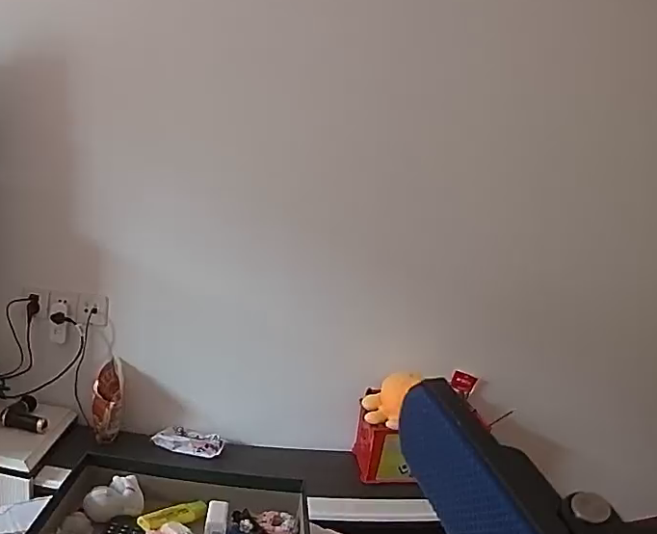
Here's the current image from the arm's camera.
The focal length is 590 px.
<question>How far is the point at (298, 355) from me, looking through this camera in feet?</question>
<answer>5.4</answer>
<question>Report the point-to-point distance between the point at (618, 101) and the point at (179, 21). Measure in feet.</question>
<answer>4.5</answer>
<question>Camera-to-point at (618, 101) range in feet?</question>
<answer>5.6</answer>
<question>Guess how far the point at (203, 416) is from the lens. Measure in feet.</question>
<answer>5.3</answer>
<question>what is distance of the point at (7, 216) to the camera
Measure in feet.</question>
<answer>4.9</answer>
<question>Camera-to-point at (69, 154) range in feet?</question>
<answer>4.9</answer>
